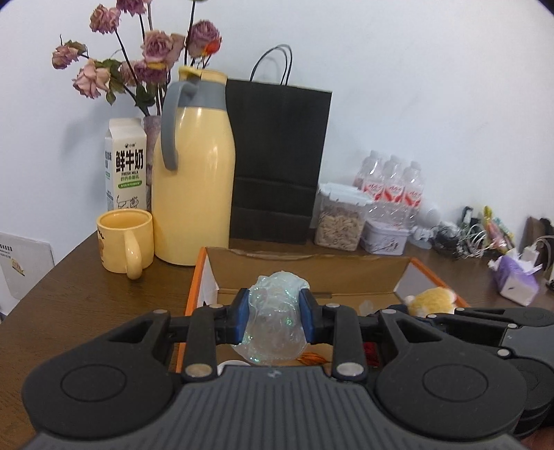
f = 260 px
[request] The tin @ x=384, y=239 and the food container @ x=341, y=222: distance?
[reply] about 11.9 cm
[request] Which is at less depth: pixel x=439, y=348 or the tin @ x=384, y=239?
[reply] pixel x=439, y=348
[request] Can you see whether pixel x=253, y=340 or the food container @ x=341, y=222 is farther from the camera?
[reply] the food container @ x=341, y=222
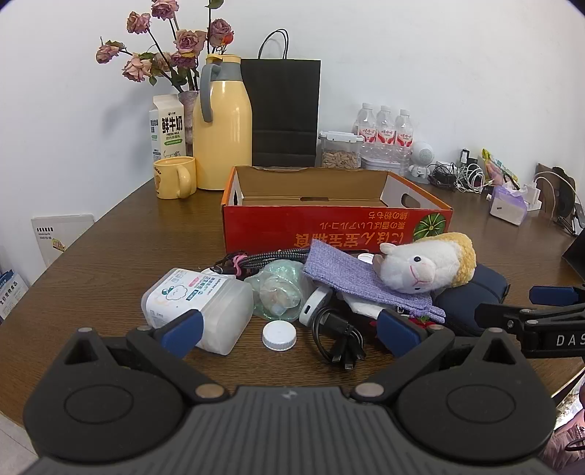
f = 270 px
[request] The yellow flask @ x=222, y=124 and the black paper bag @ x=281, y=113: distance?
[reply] about 19.8 cm
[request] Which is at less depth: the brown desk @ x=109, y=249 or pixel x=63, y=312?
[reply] pixel x=63, y=312
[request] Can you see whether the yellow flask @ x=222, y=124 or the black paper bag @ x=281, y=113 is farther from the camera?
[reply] the black paper bag
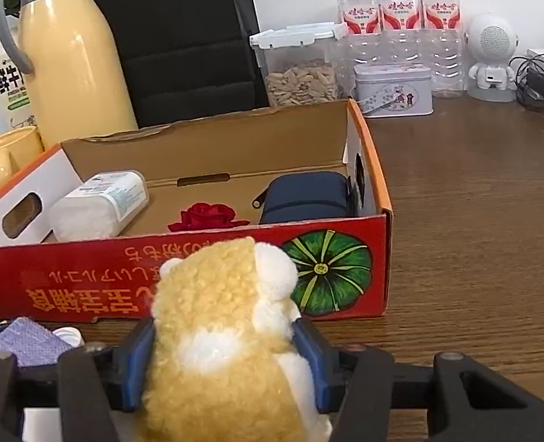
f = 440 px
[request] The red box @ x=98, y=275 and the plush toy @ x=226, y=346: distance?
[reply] about 17.3 cm
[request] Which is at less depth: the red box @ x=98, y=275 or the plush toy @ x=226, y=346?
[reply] the plush toy
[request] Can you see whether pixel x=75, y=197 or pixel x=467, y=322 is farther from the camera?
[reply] pixel x=75, y=197
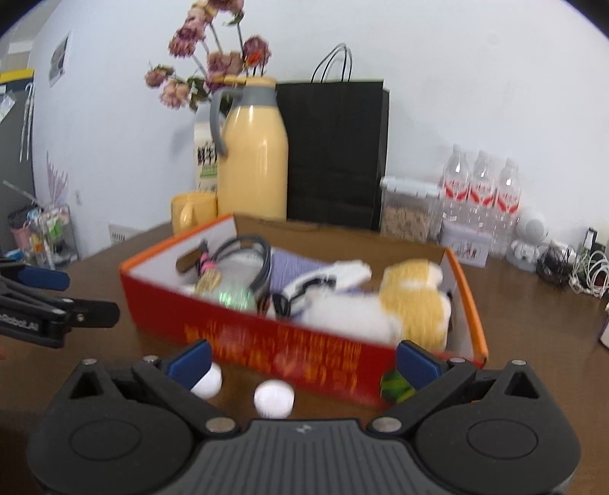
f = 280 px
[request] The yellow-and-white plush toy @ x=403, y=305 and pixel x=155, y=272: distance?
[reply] about 25.8 cm
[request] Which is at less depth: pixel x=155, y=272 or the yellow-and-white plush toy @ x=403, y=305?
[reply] the yellow-and-white plush toy @ x=403, y=305
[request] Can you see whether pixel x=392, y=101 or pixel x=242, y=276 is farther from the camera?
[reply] pixel x=392, y=101
